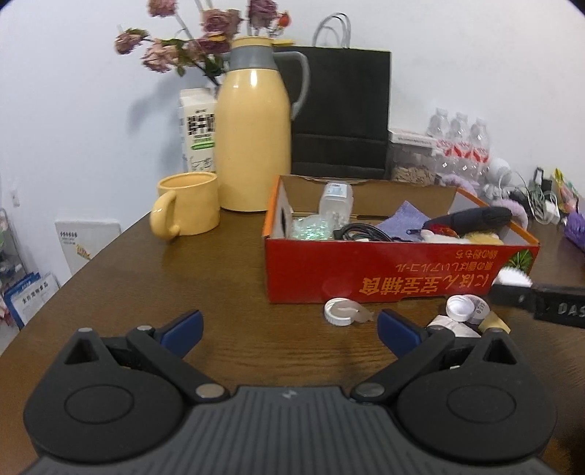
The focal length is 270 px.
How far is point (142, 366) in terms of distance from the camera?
3.01 inches

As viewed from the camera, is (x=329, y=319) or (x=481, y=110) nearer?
(x=329, y=319)

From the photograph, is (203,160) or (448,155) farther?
(448,155)

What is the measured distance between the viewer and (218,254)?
341mm

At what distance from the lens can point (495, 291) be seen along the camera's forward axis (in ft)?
0.566

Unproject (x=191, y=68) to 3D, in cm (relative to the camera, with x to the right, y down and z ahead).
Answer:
(-26.4, -46.7, 57.9)

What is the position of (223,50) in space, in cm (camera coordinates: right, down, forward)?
(-12.7, -36.6, 41.1)

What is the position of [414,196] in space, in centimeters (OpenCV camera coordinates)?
(21.4, -8.2, 43.2)

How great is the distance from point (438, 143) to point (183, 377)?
2.259 feet

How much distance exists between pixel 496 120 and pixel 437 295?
64.6cm

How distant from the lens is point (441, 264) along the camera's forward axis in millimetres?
232

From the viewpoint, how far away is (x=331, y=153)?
0.553m

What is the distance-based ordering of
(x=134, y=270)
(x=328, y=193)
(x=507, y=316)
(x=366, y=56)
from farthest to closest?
(x=366, y=56)
(x=328, y=193)
(x=134, y=270)
(x=507, y=316)

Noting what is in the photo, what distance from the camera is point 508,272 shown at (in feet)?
0.591

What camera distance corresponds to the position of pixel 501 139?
56.4cm

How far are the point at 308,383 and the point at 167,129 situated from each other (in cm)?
73.7

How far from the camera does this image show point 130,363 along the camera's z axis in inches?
3.17

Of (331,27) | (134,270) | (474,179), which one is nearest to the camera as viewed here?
(134,270)

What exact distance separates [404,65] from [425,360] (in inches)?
27.72

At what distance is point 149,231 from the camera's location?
1.310 ft

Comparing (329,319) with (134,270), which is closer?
(329,319)

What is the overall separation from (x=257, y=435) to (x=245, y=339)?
0.590 feet

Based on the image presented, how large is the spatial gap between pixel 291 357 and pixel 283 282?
7.0cm
